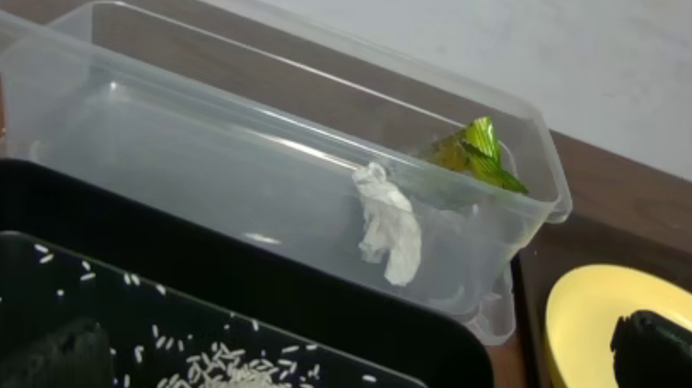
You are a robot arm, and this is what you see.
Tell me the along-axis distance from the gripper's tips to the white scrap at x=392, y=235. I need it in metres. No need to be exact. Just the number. 0.18
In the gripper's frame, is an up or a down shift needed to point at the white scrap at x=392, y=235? down
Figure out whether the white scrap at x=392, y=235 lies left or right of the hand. right
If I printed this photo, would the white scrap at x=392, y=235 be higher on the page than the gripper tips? yes
